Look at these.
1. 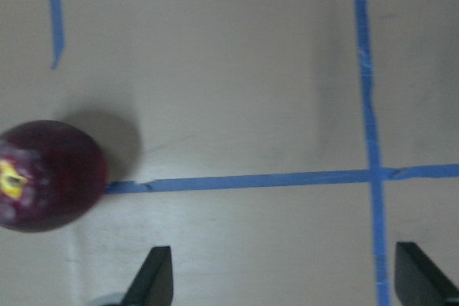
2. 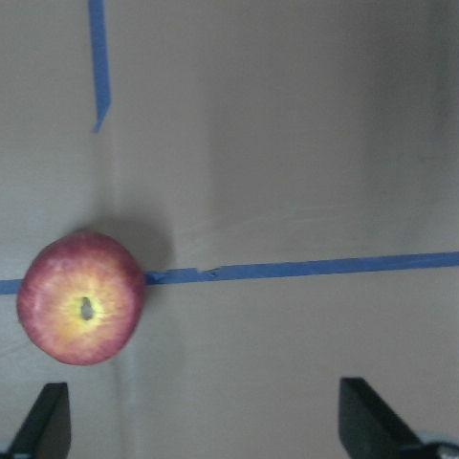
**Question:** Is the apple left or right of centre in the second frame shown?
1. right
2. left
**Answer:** 2

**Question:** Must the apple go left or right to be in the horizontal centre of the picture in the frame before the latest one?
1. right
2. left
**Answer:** 1

